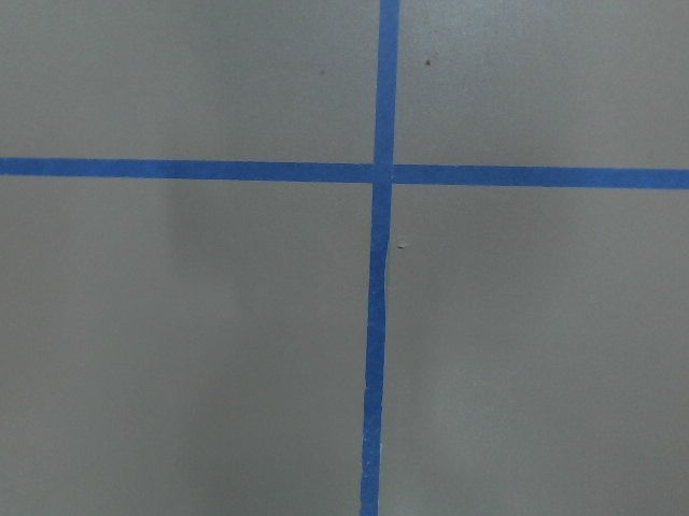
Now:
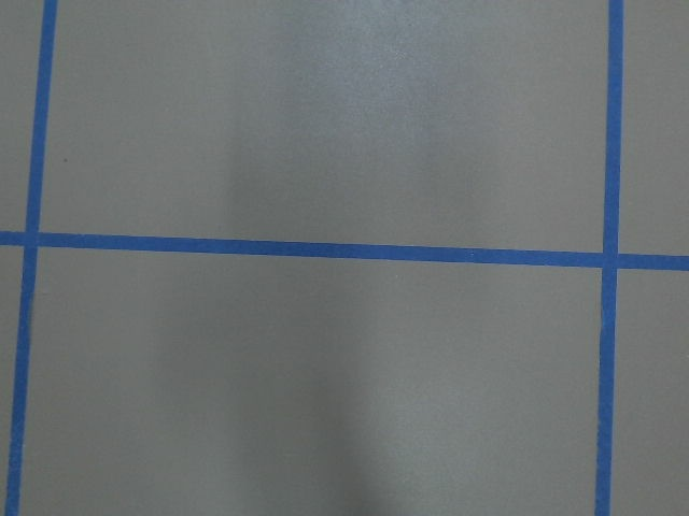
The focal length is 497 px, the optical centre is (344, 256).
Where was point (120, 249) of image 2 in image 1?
[504, 186]
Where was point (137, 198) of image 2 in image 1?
[527, 114]
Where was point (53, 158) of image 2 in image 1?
[407, 61]
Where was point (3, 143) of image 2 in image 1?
[336, 42]
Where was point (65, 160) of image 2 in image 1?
[424, 64]
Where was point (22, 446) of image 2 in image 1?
[374, 445]
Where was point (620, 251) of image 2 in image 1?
out of view
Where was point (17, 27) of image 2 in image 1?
out of view
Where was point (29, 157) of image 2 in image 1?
[373, 61]
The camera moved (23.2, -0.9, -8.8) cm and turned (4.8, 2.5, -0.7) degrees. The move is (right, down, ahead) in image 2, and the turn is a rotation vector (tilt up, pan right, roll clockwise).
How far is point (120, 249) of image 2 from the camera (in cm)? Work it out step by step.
In image 1: (504, 186)
Lens distortion: small
Corrected for the turn = (504, 186) rotated by (-4.8, -2.5, 0.7) degrees = (480, 230)
Parallax in x = 480 − 120 = 360 px
Pixels from centre = 480 − 344 = 136 px
Depth = (focal length × move right − pixels from centre × move ahead) / parallax = (497 × 23.2 − 136 × (-8.8)) / 360 = (11530.4 − (-1196.8)) / 360 = 12727.2 / 360 = 35.4 cm
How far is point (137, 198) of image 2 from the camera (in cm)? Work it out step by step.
In image 1: (527, 114)
Lens distortion: small
Corrected for the turn = (527, 114) rotated by (-4.8, -2.5, 0.7) degrees = (501, 162)
Parallax in x = 501 − 137 = 364 px
Pixels from centre = 501 − 344 = 157 px
Depth = (focal length × move right − pixels from centre × move ahead) / parallax = (497 × 23.2 − 157 × (-8.8)) / 364 = (11530.4 − (-1381.6)) / 364 = 12912 / 364 = 35.5 cm
